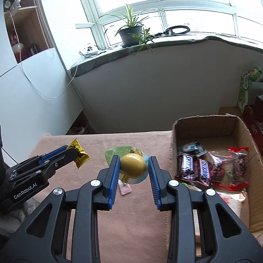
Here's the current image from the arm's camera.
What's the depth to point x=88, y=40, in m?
0.974 meters
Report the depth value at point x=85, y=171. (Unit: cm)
30.8 centimeters
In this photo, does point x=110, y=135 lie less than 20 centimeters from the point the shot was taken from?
no
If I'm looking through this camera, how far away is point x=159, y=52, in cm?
53.1 centimeters
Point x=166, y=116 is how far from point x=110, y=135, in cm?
53.2 centimeters
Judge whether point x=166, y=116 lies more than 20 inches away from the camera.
yes
